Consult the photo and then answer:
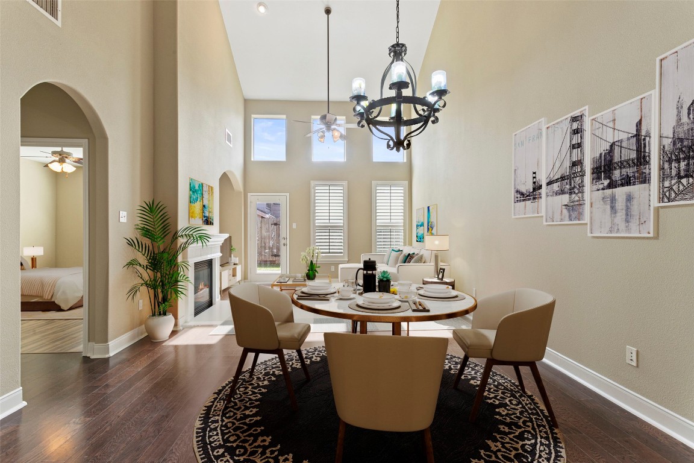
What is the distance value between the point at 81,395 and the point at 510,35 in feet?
17.2

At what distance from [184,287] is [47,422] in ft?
6.60

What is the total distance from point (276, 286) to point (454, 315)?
149 inches

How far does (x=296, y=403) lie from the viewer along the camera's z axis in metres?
2.25

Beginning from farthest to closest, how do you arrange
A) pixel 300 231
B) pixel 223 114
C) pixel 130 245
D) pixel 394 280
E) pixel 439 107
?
pixel 300 231 → pixel 223 114 → pixel 394 280 → pixel 130 245 → pixel 439 107

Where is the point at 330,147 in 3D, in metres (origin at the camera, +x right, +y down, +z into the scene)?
(-0.41, -2.09, 8.36)

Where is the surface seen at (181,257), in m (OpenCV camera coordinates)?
(-2.15, 0.34, 4.35)

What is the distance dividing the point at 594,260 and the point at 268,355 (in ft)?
9.72

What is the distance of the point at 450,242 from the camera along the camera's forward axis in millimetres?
5676

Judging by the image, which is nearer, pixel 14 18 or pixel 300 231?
pixel 14 18

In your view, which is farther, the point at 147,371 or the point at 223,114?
the point at 223,114

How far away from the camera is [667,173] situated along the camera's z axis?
205 centimetres

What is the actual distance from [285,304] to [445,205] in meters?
3.98

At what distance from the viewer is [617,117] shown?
2.38m

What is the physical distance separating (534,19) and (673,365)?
3156 millimetres

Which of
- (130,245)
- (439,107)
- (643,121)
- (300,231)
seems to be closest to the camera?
(643,121)

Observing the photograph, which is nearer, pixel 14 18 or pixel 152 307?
pixel 14 18

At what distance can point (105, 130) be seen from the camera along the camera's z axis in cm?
330

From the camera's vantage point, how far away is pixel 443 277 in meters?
5.12

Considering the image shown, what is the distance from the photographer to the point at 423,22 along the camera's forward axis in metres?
6.57

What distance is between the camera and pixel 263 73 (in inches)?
299

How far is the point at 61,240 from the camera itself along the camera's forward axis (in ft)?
24.3

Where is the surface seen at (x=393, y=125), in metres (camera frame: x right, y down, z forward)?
(0.40, -0.92, 2.93)
